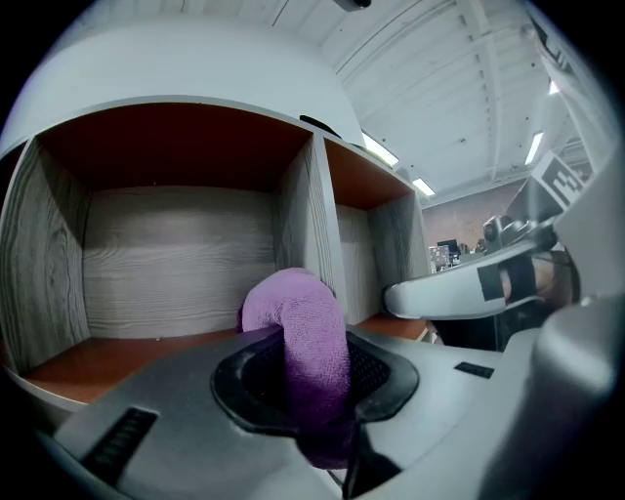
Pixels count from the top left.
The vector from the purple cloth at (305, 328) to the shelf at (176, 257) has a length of 19.0 centimetres.
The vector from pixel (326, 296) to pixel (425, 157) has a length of 355.5 centimetres.
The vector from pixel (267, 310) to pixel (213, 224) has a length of 15.7 centimetres.
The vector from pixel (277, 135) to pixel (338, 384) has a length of 20.7 centimetres.
